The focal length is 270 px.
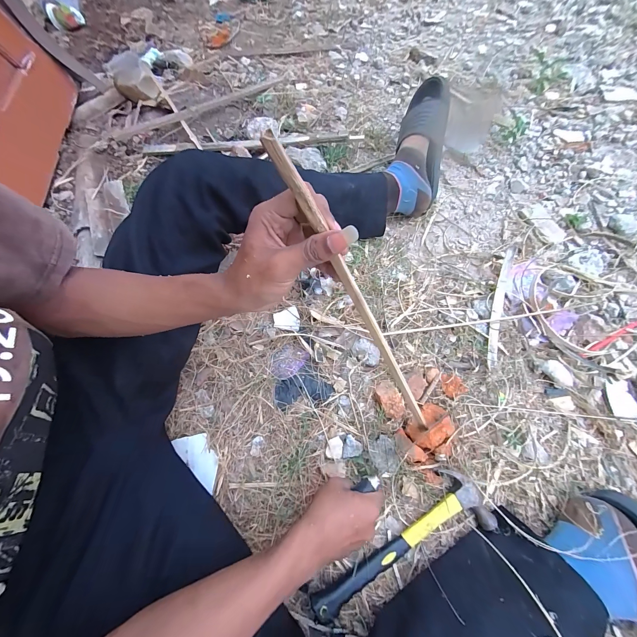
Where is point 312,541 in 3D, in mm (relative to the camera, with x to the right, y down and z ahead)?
(-7, 237, 291)

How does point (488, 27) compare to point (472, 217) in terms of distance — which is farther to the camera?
point (488, 27)

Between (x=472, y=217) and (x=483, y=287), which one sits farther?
(x=472, y=217)

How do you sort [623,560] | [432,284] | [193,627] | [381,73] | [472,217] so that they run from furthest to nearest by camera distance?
[381,73] > [472,217] > [432,284] > [623,560] > [193,627]

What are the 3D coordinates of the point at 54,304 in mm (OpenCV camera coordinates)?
(-261, -14, 272)

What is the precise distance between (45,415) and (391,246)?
58.2 centimetres

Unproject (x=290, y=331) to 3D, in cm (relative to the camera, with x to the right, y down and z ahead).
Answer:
(-5.4, 2.5, 52.4)

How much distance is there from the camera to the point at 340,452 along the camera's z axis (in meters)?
0.43

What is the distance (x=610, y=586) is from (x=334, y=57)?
1347 millimetres

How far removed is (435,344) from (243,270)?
0.41 metres

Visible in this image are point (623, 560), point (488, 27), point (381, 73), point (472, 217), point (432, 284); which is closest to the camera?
point (623, 560)

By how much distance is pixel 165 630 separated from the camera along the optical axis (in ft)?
0.72

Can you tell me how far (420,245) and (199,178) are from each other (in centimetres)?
44.8

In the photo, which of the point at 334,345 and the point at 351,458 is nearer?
the point at 351,458

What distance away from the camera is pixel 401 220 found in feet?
2.05

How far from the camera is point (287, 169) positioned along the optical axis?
180 millimetres

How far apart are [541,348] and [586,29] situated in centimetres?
120.4

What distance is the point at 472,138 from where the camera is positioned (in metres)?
0.73

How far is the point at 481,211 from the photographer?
653mm

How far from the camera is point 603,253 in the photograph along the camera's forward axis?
601 millimetres

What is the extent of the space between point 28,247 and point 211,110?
2.334ft

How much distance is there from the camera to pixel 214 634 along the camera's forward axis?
221 millimetres

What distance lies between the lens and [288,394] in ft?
1.53
